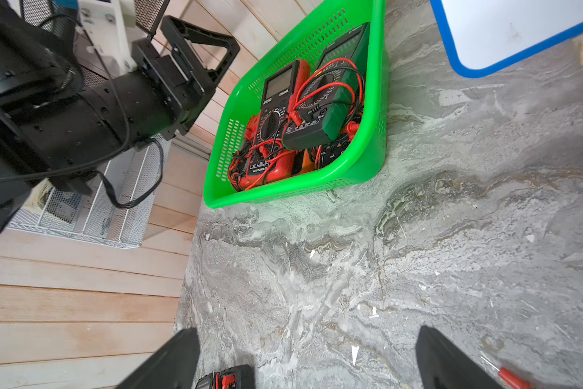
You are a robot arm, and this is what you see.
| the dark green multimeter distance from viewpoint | 263 mm |
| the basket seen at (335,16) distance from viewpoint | 355 mm |
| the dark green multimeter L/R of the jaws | right |
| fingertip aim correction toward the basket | right: 37 mm, up: 170 mm |
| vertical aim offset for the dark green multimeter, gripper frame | up: 61 mm |
